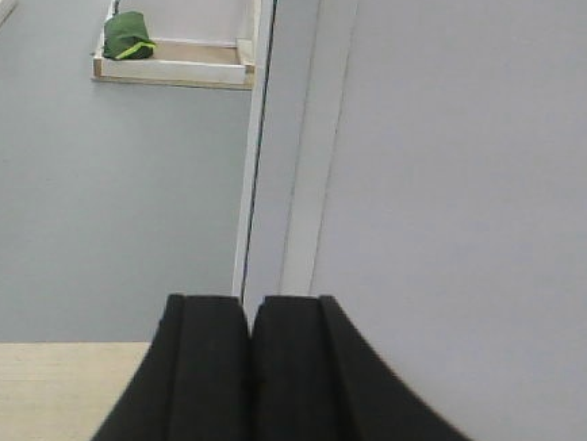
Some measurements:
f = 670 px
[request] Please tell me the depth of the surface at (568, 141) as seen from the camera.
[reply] 57.7 centimeters.
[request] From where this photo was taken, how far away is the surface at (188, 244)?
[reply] 176.9 centimeters.
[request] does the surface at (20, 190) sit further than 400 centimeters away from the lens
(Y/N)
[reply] N.
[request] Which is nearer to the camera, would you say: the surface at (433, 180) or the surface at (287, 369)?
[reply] The surface at (287, 369).
